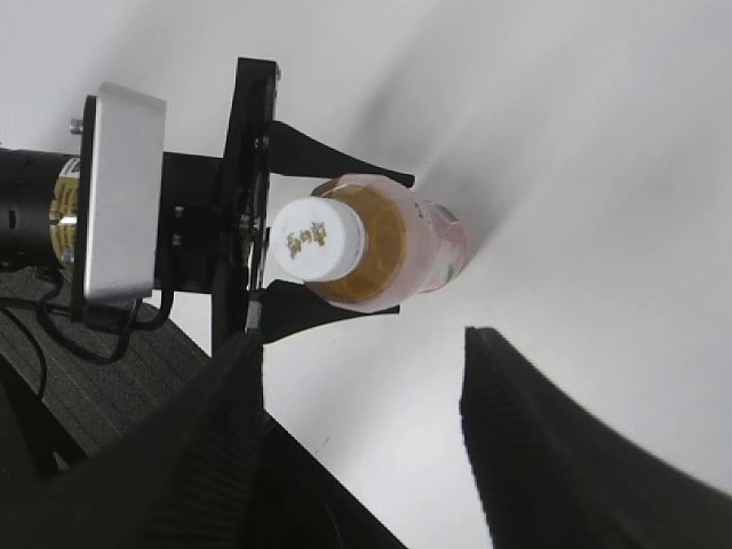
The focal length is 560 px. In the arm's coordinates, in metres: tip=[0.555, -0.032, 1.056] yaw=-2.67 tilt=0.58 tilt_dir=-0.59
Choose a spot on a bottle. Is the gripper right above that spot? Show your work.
Bottle: at (400, 245)
Spot straight below the gripper: (478, 319)
Offset right in the image ≈ -0.020 m
Offset up in the image ≈ 0.040 m
Image right, in the arm's axes = (cos(yaw), sin(yaw)) = (cos(-2.67), sin(-2.67)) = (-0.891, -0.454)
Image up, in the arm's axes = (-sin(yaw), cos(yaw)) = (0.454, -0.891)
Move = offset right * image right + offset up * image up = -0.020 * (-0.891, -0.454) + 0.040 * (0.454, -0.891) = (0.036, -0.027) m
New position = tip + move = (0.555, -0.032) + (0.036, -0.027) = (0.591, -0.059) m
Distance to move = sqrt(0.036^2 + (-0.027)^2) = 0.045 m
Lined up (within 0.02 m)? 0.045 >= 0.02, so no
